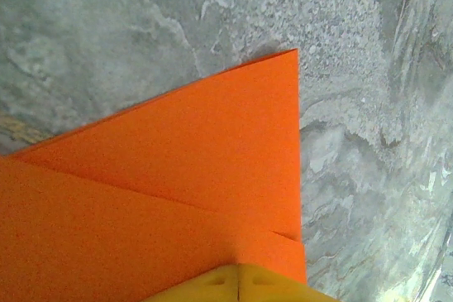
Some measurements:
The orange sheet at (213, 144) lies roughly 4.4 centimeters from the fingertips.
